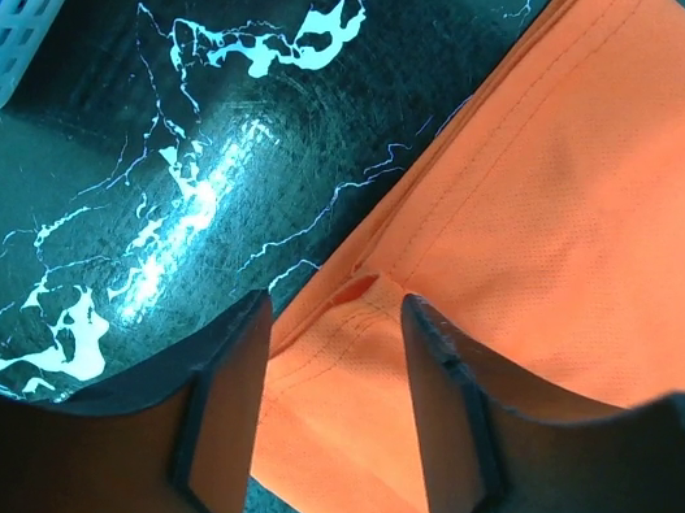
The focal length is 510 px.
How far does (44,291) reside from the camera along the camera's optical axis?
196 mm

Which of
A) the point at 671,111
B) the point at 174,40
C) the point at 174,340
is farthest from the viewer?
the point at 174,340

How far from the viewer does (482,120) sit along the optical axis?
0.498 ft

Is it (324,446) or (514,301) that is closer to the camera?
(514,301)

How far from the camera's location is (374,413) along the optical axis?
0.581 ft

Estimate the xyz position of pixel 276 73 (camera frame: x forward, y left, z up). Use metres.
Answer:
(0.168, 0.022, 0.062)

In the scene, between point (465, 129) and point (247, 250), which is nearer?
point (465, 129)

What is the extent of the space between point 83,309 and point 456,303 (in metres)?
0.141

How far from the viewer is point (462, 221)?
15.7cm

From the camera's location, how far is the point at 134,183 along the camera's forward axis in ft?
0.597

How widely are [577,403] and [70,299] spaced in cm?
18.5

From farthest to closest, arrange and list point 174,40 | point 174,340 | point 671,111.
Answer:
point 174,340, point 174,40, point 671,111

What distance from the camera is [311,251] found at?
183 millimetres

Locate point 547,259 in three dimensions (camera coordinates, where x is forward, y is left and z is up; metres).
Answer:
(0.159, -0.065, -0.001)

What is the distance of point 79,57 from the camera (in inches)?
6.77

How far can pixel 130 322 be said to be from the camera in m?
0.196

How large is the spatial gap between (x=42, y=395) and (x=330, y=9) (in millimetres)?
188

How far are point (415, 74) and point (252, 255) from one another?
84 millimetres

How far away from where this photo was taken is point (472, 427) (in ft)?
0.246

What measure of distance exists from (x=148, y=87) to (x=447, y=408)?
14.5cm

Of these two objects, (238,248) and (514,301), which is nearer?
(514,301)

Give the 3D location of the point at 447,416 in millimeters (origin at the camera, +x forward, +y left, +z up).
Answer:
(93, -19, -29)

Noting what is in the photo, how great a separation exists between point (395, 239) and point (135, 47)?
110 millimetres
